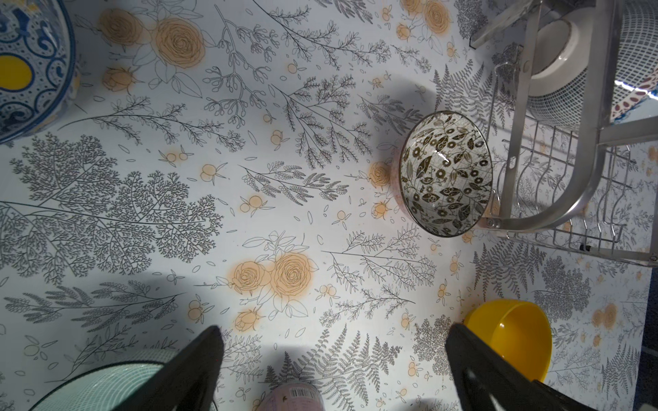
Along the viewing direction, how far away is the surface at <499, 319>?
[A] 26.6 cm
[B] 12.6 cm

A

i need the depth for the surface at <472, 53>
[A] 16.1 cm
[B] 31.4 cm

B

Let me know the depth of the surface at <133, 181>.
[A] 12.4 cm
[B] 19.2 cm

B

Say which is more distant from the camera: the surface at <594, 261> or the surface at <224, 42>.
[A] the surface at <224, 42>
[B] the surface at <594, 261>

B

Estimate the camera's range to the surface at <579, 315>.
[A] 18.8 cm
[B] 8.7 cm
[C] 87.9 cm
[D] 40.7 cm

D

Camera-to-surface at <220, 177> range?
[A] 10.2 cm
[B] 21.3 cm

B

